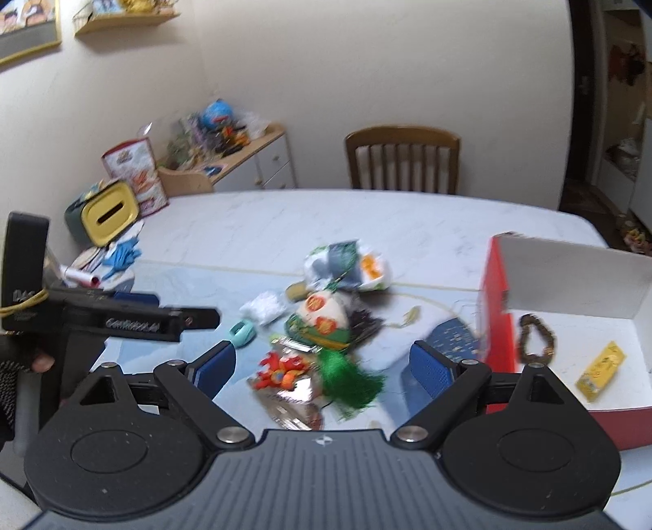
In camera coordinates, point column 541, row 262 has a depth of 12 inches.
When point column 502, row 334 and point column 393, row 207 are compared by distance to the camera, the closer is point column 502, row 334.
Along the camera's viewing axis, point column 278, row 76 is 44 inches out.
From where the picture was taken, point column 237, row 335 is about 14 inches away.
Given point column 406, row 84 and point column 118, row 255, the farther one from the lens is point column 406, row 84.
